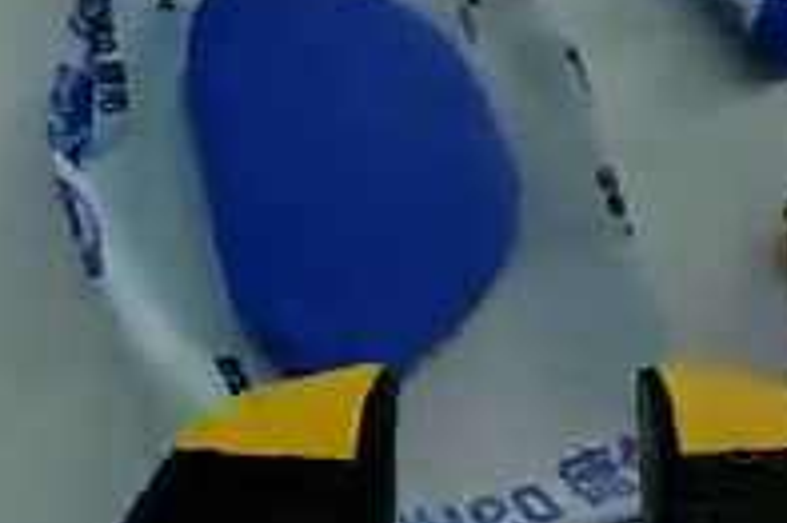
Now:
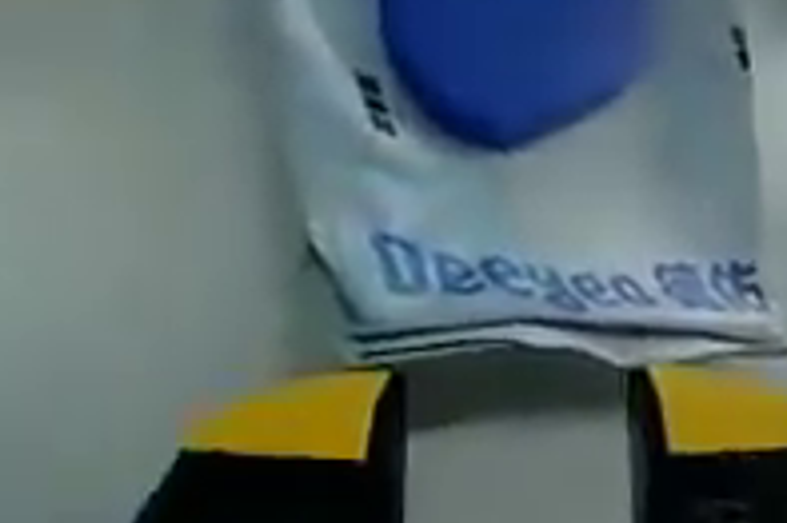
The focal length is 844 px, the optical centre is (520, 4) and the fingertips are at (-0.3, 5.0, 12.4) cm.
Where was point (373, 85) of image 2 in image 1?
[235, 366]
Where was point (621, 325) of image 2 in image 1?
out of view
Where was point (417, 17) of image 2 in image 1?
[263, 284]
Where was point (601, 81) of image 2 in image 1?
[469, 281]
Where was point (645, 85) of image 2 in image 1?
[515, 271]
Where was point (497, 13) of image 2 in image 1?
[347, 249]
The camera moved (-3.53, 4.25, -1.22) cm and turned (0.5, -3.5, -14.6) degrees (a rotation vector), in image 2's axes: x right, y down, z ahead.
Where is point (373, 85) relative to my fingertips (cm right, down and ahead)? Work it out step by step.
Match in image 1: (235, 366)
Lens distortion: too large to triangulate
Estimated depth ≈ 16.4 cm
Right of the camera = (x − centre x) × depth / focal length = (373 − 520) × 16.4 / 844 = -2.9 cm
Down from the camera = (y − centre y) × depth / focal length = (85 − 4) × 16.4 / 844 = 1.6 cm
Offset = (right, down, depth) − fingertips = (-2.9, 1.6, 16.4) − (-0.3, 5.0, 12.4) = (-2.6, -3.4, 4.0) cm
Between the fingers? no
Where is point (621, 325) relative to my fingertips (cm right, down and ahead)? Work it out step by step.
Match in image 1: out of view, so can't triangulate
Estimated depth ≈ 14.4 cm
Right of the camera ≈ 1.8 cm
Down from the camera ≈ 5.8 cm
Offset = (right, down, depth) − fingertips = (1.8, 5.8, 14.4) − (-0.3, 5.0, 12.4) = (2.1, 0.8, 2.0) cm
Between the fingers? no
